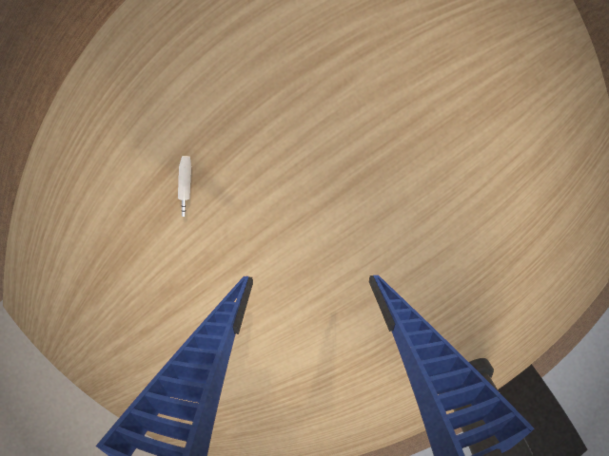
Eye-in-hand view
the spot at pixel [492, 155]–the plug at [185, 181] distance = 23.8 centimeters
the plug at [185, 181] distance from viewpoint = 15.9 centimeters
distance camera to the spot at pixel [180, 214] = 17.6 centimeters
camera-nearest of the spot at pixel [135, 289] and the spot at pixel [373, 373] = the spot at pixel [135, 289]
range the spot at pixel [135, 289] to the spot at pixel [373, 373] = 27.1 centimeters
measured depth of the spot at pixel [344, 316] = 21.6 centimeters
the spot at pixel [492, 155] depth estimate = 16.3 centimeters
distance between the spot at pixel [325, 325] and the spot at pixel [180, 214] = 15.7 centimeters
